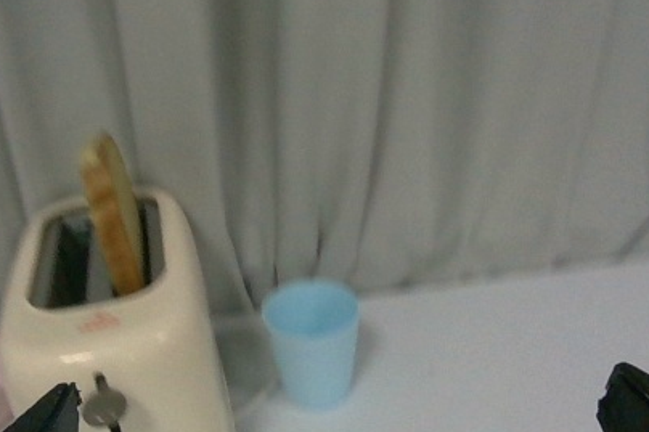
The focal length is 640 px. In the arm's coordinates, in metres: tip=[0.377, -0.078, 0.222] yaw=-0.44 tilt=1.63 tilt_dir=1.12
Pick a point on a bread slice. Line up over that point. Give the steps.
Bread slice: pixel (105, 175)
Going straight down, the gripper lands: below the image
Gap right in the image: about -0.112 m
Gap up in the image: about 0.301 m
Image right, in the arm's axes = (cos(yaw), sin(yaw)) = (cos(-0.44), sin(-0.44)) = (0.905, -0.426)
Image up, in the arm's axes = (-sin(yaw), cos(yaw)) = (0.426, 0.905)
Move = gap right * image right + gap up * image up = -0.112 * (0.905, -0.426) + 0.301 * (0.426, 0.905) = (0.027, 0.320) m
Target = tip + move = (0.377, -0.078) + (0.027, 0.320) = (0.404, 0.242) m
Distance to move = sqrt(0.027^2 + 0.320^2) = 0.321 m
Lined up already (within 0.02 m)? 0.321 >= 0.02, so no
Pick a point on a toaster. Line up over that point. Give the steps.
Toaster: pixel (137, 352)
Going straight down, the gripper lands: below the image
Gap right in the image: about -0.091 m
Gap up in the image: about 0.219 m
Image right, in the arm's axes = (cos(yaw), sin(yaw)) = (cos(-0.44), sin(-0.44)) = (0.905, -0.426)
Image up, in the arm's axes = (-sin(yaw), cos(yaw)) = (0.426, 0.905)
Move = gap right * image right + gap up * image up = -0.091 * (0.905, -0.426) + 0.219 * (0.426, 0.905) = (0.011, 0.237) m
Target = tip + move = (0.377, -0.078) + (0.011, 0.237) = (0.388, 0.159) m
Distance to move = sqrt(0.011^2 + 0.237^2) = 0.237 m
Lined up already (within 0.02 m)? 0.237 >= 0.02, so no
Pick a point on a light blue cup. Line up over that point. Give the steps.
Light blue cup: pixel (312, 315)
Going straight down, the gripper lands: below the image
Gap right in the image: about 0.015 m
Gap up in the image: about 0.367 m
Image right, in the arm's axes = (cos(yaw), sin(yaw)) = (cos(-0.44), sin(-0.44)) = (0.905, -0.426)
Image up, in the arm's axes = (-sin(yaw), cos(yaw)) = (0.426, 0.905)
Move = gap right * image right + gap up * image up = 0.015 * (0.905, -0.426) + 0.367 * (0.426, 0.905) = (0.170, 0.326) m
Target = tip + move = (0.377, -0.078) + (0.170, 0.326) = (0.547, 0.248) m
Distance to move = sqrt(0.170^2 + 0.326^2) = 0.368 m
Lined up already (within 0.02 m)? 0.368 >= 0.02, so no
